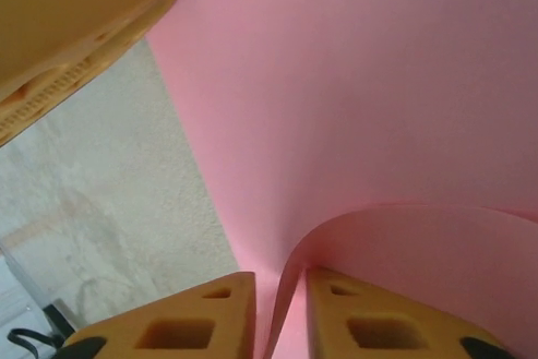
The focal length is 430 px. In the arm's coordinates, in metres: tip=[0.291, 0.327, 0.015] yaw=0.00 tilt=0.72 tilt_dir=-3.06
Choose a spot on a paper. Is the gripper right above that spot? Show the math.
Paper: pixel (426, 71)
Going straight down, the gripper lands at: (288, 284)
Gap right in the picture: about 0.022 m
Gap up in the picture: about 0.056 m
Picture right, in the arm's axes = (cos(yaw), sin(yaw)) = (cos(0.00), sin(0.00)) = (1.000, 0.000)
Picture up, in the arm's axes = (-sin(yaw), cos(yaw)) = (0.000, 1.000)
Move = gap right * picture right + gap up * picture up = 0.022 * (1.000, 0.000) + 0.056 * (0.000, 1.000) = (0.022, 0.056) m
Goal = tip + move = (0.291, 0.327) + (0.022, 0.056) = (0.313, 0.383) m
Distance to move = sqrt(0.022^2 + 0.056^2) = 0.060 m
Lined up (within 0.02 m)? 0.060 >= 0.02, so no
